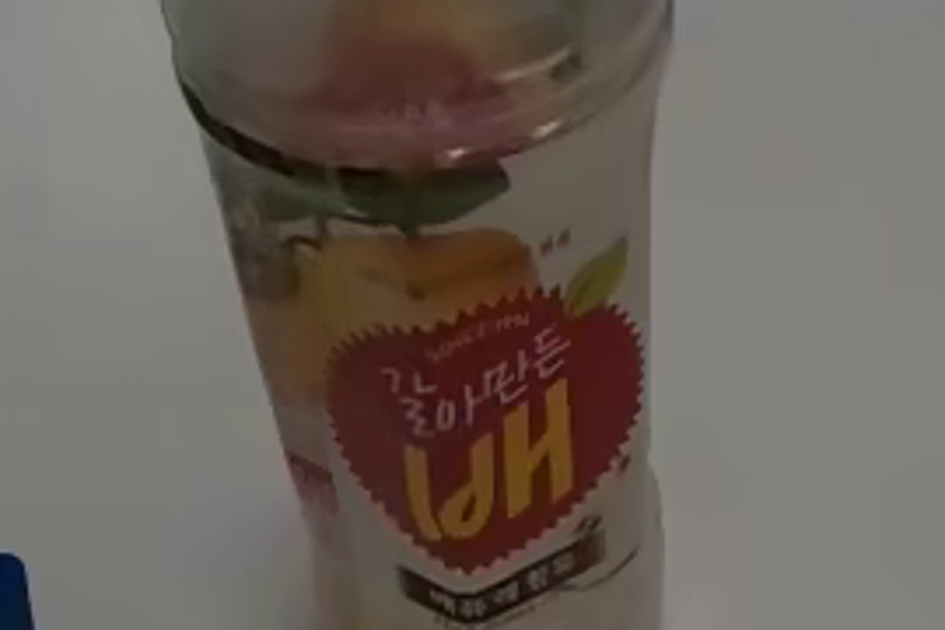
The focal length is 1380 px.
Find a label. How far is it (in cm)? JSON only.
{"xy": [460, 411], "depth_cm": 19.1}
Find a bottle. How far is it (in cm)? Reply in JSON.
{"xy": [421, 29], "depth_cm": 15.7}
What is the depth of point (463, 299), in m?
0.18
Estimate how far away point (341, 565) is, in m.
0.23
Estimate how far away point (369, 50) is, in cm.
15.8
